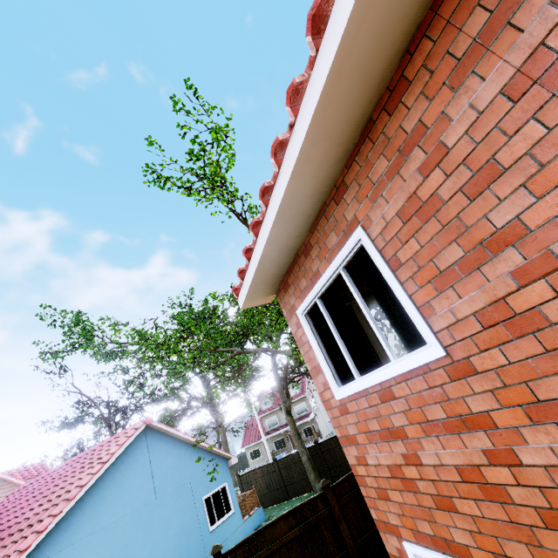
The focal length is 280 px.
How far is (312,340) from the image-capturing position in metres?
4.16

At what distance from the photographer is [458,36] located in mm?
1784

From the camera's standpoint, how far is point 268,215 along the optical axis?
331 cm

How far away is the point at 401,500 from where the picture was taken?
3.10 meters

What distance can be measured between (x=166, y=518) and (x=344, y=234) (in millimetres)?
14774

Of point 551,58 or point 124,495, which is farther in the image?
point 124,495

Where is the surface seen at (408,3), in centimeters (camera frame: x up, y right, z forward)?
(180, 85, 183)

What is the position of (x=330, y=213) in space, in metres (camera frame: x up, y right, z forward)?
(0.77, 0.60, 3.26)

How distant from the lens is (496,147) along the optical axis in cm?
171

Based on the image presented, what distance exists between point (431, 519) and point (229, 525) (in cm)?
1575

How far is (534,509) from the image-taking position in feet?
6.27

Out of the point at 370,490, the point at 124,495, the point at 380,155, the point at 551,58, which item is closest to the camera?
the point at 551,58

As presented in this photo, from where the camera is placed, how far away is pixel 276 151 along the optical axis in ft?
9.38

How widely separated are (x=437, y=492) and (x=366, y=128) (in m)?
3.46

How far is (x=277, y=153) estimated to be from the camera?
2.89 meters

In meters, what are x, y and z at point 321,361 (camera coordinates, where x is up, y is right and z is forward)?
(-1.19, 0.61, 4.03)

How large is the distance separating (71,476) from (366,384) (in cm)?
1439

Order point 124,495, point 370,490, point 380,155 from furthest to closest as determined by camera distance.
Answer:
point 124,495 > point 370,490 > point 380,155

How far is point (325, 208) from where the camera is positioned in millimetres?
3320

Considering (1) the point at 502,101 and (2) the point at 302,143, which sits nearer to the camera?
(1) the point at 502,101

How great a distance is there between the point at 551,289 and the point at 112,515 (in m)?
14.4

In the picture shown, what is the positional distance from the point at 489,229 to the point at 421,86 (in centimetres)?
116

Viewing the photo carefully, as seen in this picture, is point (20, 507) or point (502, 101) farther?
point (20, 507)
